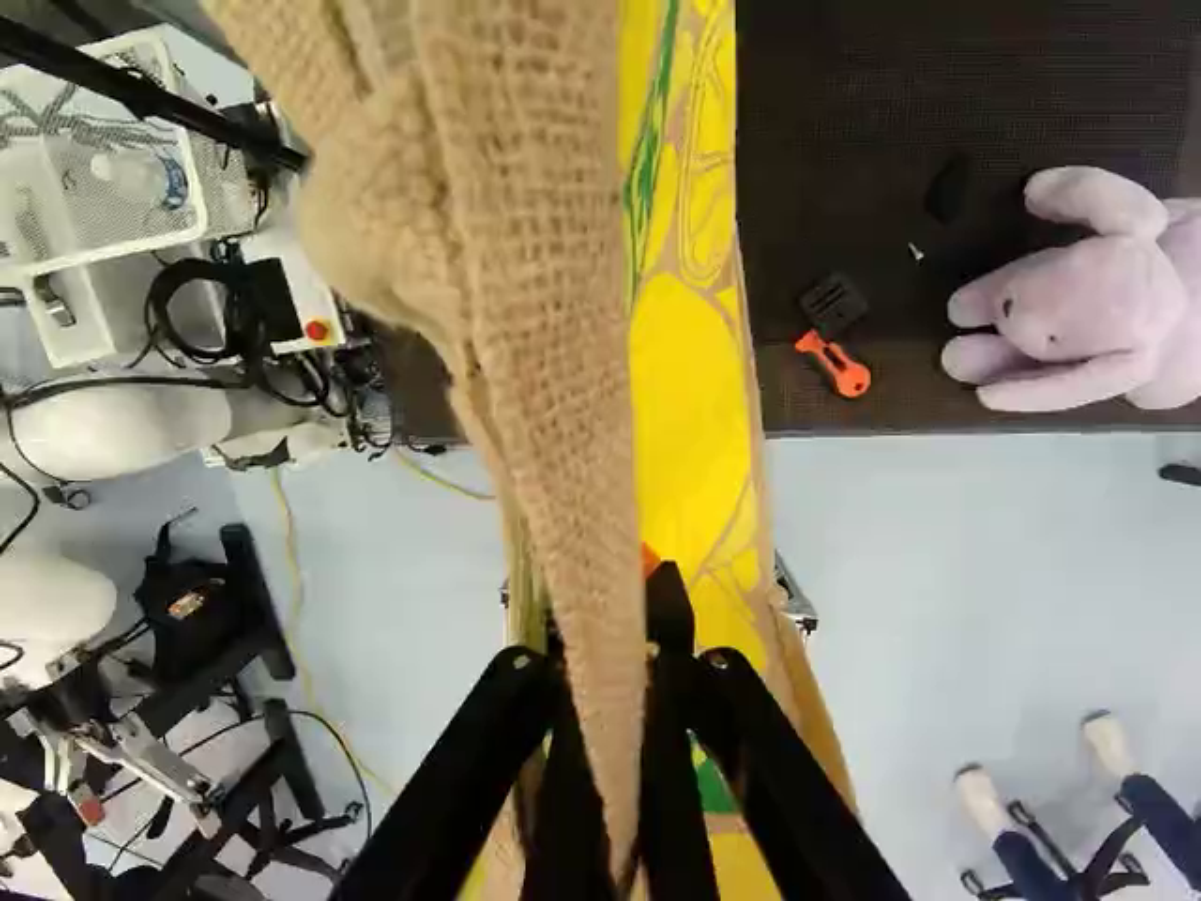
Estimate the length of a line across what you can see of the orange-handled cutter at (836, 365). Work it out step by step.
Physical span ≈ 10.3 cm
Endpoints: (804, 333), (863, 392)
Apparent span = √((863 - 804)² + (392 - 333)²) = 83 px
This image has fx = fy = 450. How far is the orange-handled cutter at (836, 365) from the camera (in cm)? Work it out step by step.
Depth = focal length · physical span / apparent span = 450 · 10.3 / 83 = 55.8 cm
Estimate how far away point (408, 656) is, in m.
1.476
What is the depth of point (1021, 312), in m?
0.399
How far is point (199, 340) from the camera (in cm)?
73.8
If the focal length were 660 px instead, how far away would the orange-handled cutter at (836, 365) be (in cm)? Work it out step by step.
Depth = focal length · physical span / apparent span = 660 · 10.3 / 83 = 81.9 cm
